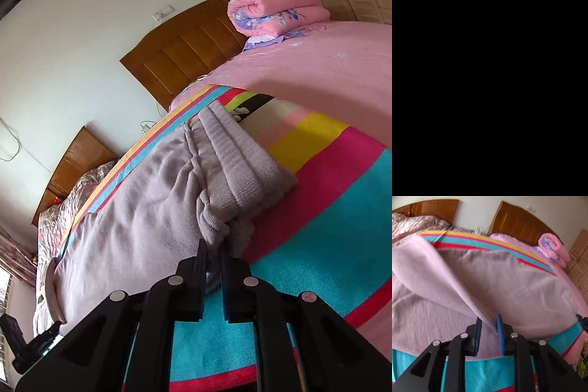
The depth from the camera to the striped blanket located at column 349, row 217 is 91 mm.
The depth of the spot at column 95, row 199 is 494 mm.
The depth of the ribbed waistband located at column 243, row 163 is 142 mm.
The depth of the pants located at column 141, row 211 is 215 mm.
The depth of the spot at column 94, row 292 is 205 mm.
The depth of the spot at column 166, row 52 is 1087 mm.
